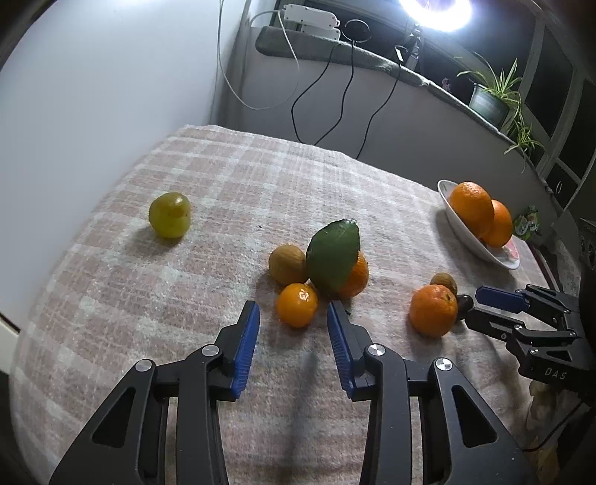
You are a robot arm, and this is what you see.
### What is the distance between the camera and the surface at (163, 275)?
13.2 cm

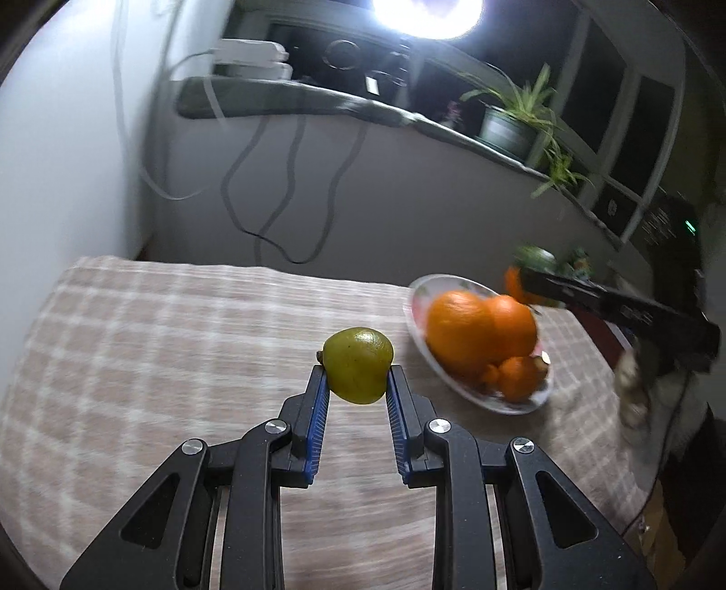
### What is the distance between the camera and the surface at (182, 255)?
51.6 cm

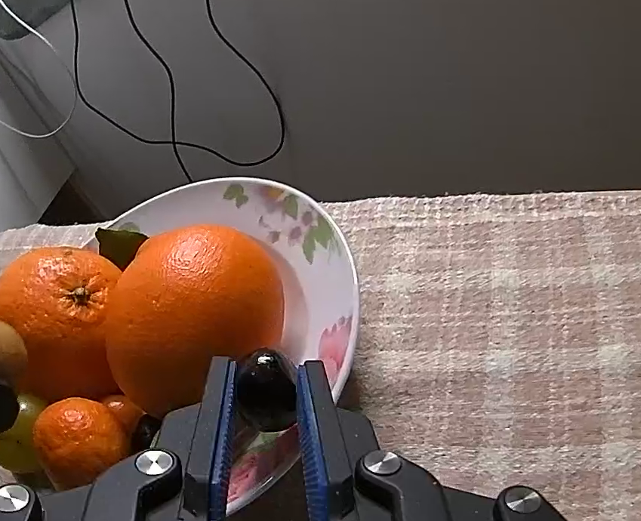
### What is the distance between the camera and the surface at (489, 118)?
48.6 cm

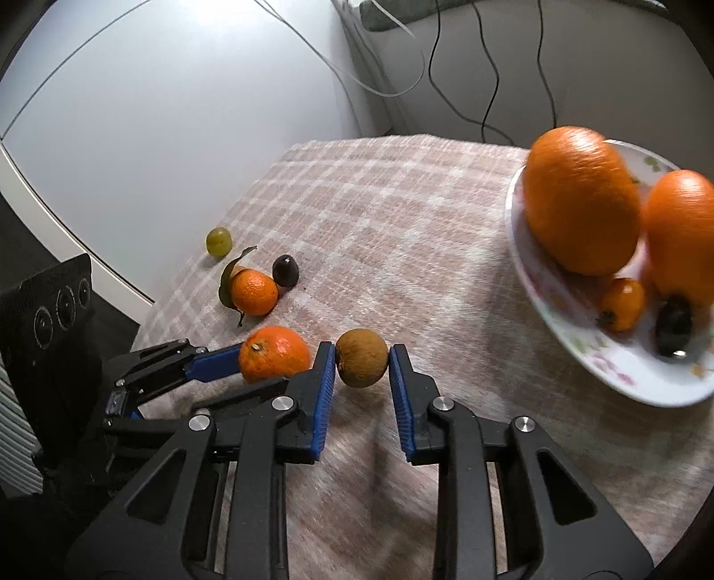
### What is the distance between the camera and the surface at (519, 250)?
11.0 cm

